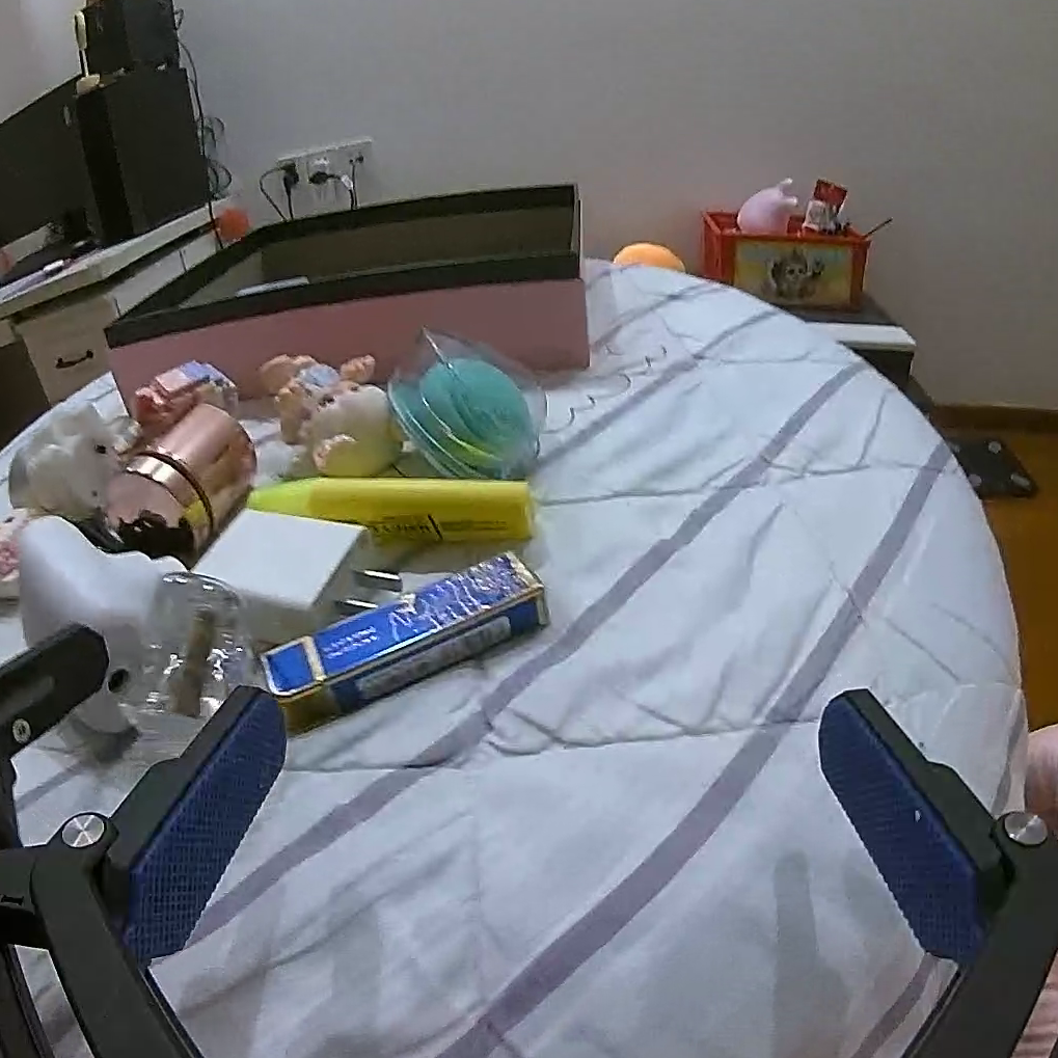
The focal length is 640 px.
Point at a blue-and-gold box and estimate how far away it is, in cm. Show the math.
Pixel: (465, 615)
Edges: (391, 602), (422, 677)
Span in the image = √((422 - 391)² + (677 - 602)²) = 81 px
Physical span ≈ 2.2 cm
Distance = focal length × physical span / span in the image = 640 × 2.2 / 81 = 17.4 cm
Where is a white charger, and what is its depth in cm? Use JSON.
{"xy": [298, 577], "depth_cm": 17.4}
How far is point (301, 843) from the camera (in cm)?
12.4
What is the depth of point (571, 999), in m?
0.094
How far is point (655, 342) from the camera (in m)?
0.323
